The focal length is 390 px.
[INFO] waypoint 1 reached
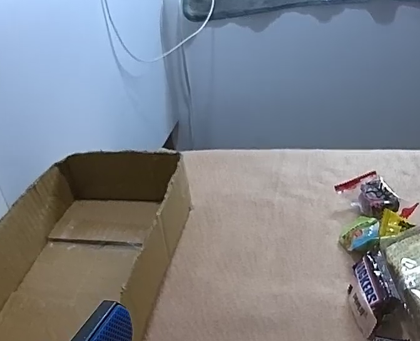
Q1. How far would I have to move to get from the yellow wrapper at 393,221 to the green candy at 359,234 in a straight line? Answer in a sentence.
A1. The estimated distance from the green candy at 359,234 to the yellow wrapper at 393,221 is 3.7 centimetres.

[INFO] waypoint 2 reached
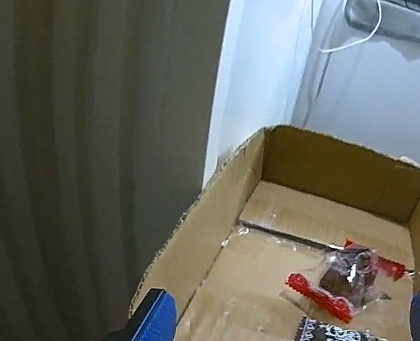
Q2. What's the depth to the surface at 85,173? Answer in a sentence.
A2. The camera is separated from the surface at 85,173 by 28.0 centimetres.

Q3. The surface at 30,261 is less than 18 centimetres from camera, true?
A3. No.

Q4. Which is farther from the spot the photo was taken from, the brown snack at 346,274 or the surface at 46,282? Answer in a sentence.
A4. From the camera's viewpoint, the farther of the brown snack at 346,274 and the surface at 46,282 is the surface at 46,282.

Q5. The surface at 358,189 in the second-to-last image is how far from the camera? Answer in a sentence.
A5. The camera sees the surface at 358,189 in the second-to-last image at a depth of 41.9 centimetres.

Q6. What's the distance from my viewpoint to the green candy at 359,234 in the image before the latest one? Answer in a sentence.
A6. The distance from the camera to the green candy at 359,234 in the image before the latest one comes out to 33.1 centimetres.

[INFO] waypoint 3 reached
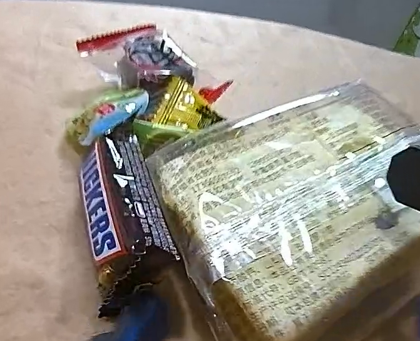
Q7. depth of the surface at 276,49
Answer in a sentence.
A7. The camera sees the surface at 276,49 at a depth of 30.8 centimetres.

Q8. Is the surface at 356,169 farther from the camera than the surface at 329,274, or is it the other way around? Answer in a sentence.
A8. Of the pair the surface at 356,169 and the surface at 329,274, the one farther out is the surface at 356,169.

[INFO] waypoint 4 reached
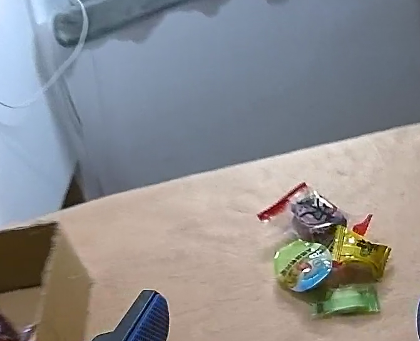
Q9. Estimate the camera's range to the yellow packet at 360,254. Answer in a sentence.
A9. In this image, the depth of the yellow packet at 360,254 is roughly 25.3 centimetres.

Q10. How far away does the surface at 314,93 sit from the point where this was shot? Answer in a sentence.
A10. The picture puts the surface at 314,93 at a depth of 81.8 centimetres.

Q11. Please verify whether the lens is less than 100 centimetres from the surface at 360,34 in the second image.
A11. Yes.

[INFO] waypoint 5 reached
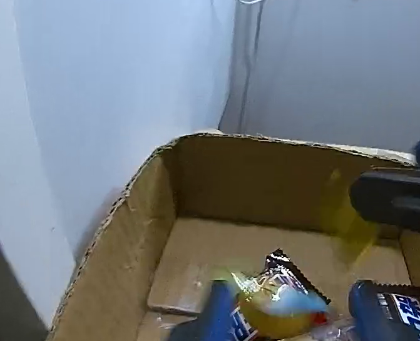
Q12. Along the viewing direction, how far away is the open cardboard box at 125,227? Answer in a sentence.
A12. The open cardboard box at 125,227 sits 18.7 centimetres from the camera.

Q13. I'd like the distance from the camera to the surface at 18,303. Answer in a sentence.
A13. The picture puts the surface at 18,303 at a depth of 11.6 centimetres.

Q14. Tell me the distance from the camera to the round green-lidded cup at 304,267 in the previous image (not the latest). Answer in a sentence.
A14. The round green-lidded cup at 304,267 in the previous image (not the latest) appears at a camera distance of 26.0 centimetres.

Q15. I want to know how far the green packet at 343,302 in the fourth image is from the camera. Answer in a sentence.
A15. Looking through the camera, the green packet at 343,302 in the fourth image is about 24.1 centimetres away.

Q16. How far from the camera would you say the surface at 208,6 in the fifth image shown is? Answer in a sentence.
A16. The surface at 208,6 in the fifth image shown is at a depth of 40.9 centimetres.

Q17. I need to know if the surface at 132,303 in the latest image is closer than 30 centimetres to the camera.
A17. Yes.

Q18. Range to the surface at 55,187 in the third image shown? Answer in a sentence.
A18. From where the picture was taken, the surface at 55,187 in the third image shown is about 15.6 centimetres away.

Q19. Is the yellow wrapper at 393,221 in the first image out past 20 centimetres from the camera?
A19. Yes.

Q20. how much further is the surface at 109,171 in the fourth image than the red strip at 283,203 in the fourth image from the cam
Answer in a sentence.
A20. Along the viewing axis, the surface at 109,171 in the fourth image lies beyond the red strip at 283,203 in the fourth image by 56.9 centimetres.

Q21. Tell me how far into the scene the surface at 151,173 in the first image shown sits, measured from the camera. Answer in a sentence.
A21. The surface at 151,173 in the first image shown sits 43.3 centimetres from the camera.

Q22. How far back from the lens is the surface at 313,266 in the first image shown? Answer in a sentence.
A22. As far as I can tell, the surface at 313,266 in the first image shown is 32.9 centimetres from the camera.

